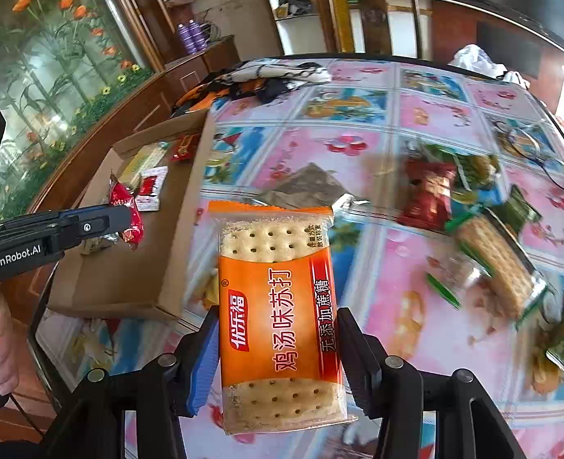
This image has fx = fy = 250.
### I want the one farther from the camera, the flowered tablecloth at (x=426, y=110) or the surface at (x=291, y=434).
The flowered tablecloth at (x=426, y=110).

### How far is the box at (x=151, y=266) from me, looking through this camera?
23.6 centimeters.

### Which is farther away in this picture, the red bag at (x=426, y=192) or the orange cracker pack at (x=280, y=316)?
The red bag.

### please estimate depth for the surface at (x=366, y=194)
23.4 centimeters.

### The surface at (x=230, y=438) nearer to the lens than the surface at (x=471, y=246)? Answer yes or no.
Yes.

